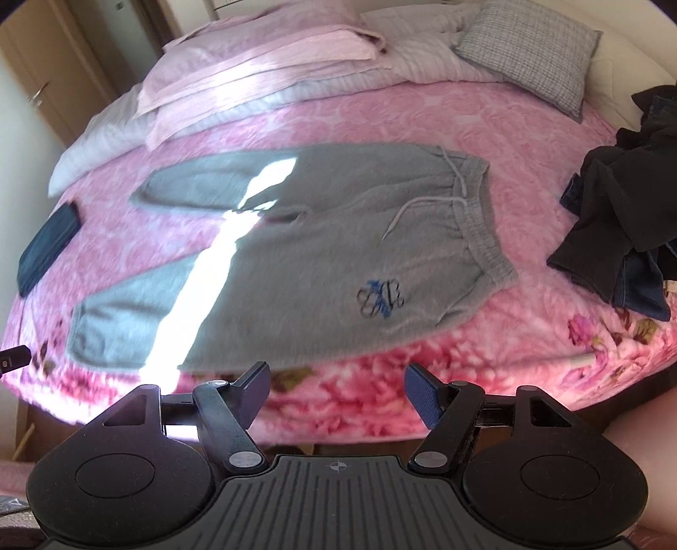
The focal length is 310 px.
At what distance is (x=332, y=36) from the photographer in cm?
60.3

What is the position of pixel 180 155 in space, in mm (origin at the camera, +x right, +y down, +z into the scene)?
(-465, -405, 789)

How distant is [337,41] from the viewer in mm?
613

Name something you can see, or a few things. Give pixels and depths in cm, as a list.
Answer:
- embroidered blue logo [381,301]: 43.4 cm
- pants [339,246]: 48.9 cm
- elastic waistband [487,229]: 47.1 cm

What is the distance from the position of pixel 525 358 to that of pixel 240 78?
921 mm

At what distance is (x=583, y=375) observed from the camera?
37.2cm

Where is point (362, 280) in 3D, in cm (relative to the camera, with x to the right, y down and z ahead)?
(3.5, -1.8, 45.3)

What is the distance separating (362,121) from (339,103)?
0.409 feet

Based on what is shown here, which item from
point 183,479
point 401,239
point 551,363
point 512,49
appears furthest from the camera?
point 512,49

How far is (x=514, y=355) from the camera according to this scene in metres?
0.384

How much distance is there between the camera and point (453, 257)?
437 millimetres

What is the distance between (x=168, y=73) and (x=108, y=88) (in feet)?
6.532

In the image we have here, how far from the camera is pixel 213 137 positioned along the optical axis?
0.793 meters

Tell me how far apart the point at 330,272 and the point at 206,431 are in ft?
1.348

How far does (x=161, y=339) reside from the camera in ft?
1.587

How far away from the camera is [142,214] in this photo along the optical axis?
0.694 meters

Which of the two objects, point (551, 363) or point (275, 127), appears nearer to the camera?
point (551, 363)

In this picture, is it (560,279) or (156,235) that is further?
(156,235)
